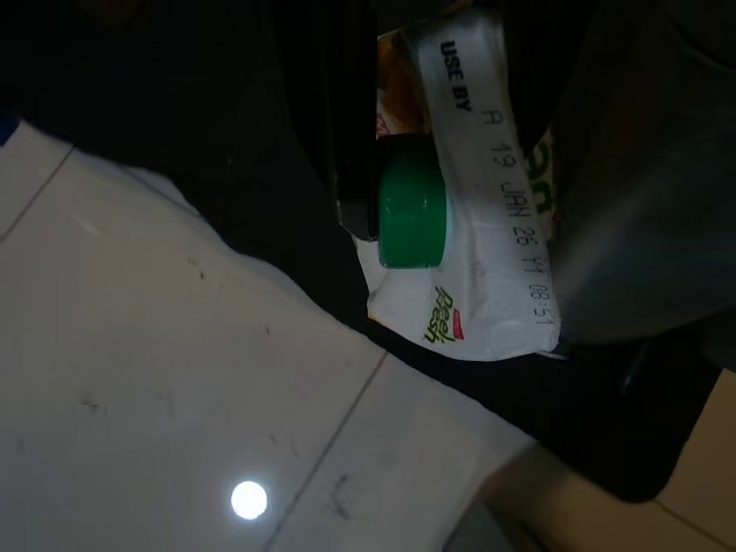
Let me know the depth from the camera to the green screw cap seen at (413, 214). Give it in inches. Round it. About 3 in.
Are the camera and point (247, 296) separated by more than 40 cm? Yes.
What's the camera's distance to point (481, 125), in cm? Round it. About 7 cm.
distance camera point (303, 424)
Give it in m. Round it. About 0.54 m.
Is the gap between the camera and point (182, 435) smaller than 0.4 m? No.
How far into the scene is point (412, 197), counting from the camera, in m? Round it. About 0.08 m.
